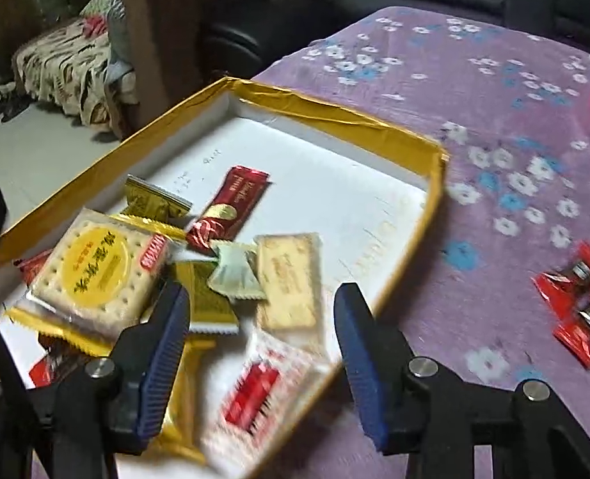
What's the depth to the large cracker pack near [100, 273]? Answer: 206 mm.
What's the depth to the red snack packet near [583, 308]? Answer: 213 mm.
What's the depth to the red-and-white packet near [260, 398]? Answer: 191 mm.
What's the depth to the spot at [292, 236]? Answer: 263 mm.
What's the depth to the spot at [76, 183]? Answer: 262 mm.
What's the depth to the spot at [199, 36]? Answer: 1238 mm.
